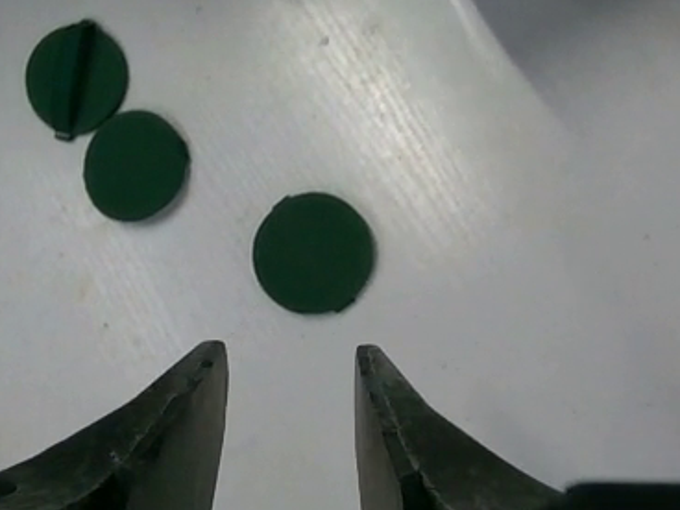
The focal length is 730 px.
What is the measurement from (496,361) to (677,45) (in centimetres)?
14.2

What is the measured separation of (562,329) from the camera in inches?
11.44

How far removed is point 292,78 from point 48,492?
0.269 m

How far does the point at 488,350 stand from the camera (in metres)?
0.297

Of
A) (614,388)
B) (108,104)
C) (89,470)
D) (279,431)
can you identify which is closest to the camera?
(89,470)

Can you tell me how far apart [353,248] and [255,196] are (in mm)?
52

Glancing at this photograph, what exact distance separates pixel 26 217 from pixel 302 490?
0.613ft

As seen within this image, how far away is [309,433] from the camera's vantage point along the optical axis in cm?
31.2

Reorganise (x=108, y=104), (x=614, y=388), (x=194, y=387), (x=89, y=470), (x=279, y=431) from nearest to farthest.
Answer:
(x=89, y=470), (x=194, y=387), (x=614, y=388), (x=279, y=431), (x=108, y=104)

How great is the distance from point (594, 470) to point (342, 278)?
125 mm

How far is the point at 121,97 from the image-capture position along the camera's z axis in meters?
0.339

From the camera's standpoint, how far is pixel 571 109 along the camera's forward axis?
0.965 ft

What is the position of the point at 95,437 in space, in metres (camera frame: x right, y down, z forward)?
(-0.032, 0.024, 0.093)

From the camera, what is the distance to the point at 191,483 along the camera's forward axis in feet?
0.390

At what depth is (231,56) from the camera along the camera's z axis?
1.080 feet

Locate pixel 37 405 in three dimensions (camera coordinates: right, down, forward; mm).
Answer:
(-146, 73, 344)

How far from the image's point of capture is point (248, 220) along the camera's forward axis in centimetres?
32.3

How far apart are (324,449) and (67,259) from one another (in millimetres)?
152

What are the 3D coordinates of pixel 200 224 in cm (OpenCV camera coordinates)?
(-6.4, -1.4, 32.9)

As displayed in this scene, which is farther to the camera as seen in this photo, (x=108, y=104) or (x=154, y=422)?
(x=108, y=104)

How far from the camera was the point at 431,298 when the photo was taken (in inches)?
11.93

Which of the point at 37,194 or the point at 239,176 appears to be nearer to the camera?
the point at 239,176

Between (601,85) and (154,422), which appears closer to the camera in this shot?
(154,422)
